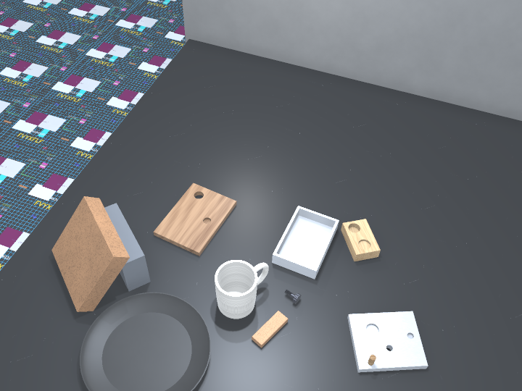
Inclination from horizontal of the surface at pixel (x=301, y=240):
0°
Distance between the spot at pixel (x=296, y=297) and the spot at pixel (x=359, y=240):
17.8 centimetres
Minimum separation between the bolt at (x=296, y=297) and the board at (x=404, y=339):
8.9 centimetres
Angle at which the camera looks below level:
49°
